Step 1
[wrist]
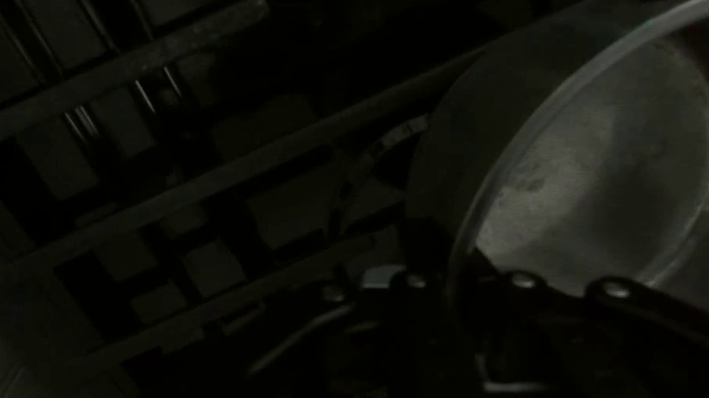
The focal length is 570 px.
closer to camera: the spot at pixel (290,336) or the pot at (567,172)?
the spot at pixel (290,336)
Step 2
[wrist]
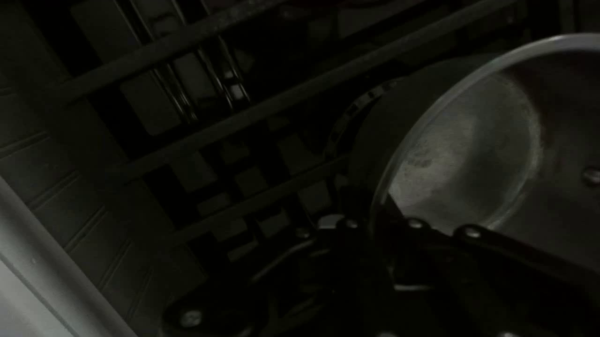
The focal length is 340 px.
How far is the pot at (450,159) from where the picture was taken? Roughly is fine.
22 cm
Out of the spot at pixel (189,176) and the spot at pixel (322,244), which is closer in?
the spot at pixel (322,244)
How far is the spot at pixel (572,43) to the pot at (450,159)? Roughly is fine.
10 cm
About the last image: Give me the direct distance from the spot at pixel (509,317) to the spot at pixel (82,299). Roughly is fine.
29 cm
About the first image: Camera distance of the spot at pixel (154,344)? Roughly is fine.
23 cm
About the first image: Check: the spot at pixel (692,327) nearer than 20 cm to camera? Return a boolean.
true
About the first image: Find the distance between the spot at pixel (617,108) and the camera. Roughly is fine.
21 cm
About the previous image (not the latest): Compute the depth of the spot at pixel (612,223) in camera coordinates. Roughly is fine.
23 cm
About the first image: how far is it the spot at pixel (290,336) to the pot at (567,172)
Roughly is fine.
15 cm
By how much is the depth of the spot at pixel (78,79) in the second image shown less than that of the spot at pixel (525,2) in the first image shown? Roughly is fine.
9 cm
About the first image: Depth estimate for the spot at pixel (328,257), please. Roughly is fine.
23 cm
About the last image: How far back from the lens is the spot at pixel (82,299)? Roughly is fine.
26 cm
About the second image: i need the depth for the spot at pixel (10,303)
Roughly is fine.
22 cm
